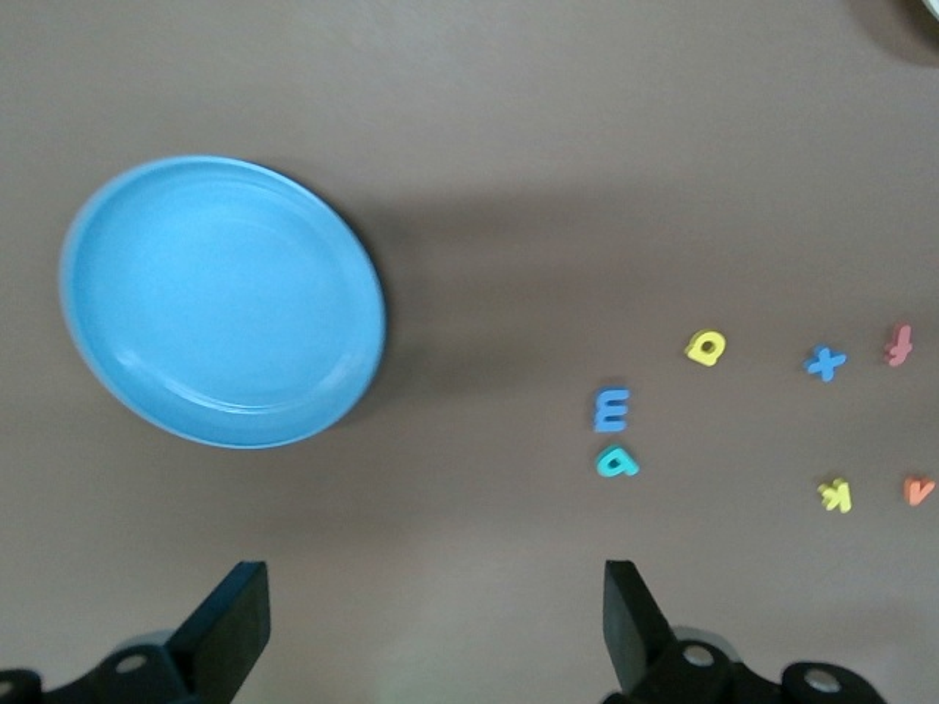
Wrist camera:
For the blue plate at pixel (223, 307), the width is 20.0 cm.
